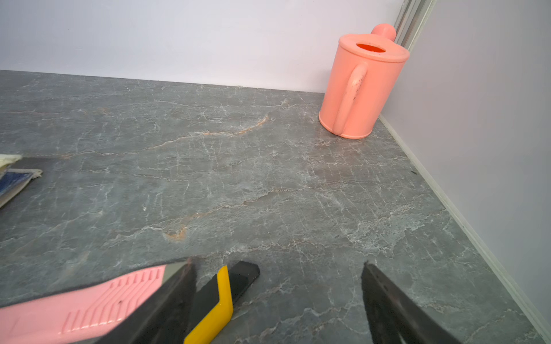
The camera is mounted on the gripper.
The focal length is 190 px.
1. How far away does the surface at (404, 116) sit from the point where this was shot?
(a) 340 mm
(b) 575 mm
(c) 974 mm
(a) 340 mm
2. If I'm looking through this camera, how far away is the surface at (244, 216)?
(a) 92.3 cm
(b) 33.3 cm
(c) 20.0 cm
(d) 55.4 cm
(c) 20.0 cm
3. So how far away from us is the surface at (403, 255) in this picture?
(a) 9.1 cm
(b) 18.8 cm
(b) 18.8 cm
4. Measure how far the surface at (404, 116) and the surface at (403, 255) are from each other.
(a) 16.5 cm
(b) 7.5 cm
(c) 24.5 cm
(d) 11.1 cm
(c) 24.5 cm
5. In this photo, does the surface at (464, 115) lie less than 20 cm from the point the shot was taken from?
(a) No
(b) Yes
(a) No
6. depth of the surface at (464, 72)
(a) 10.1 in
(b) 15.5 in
(a) 10.1 in
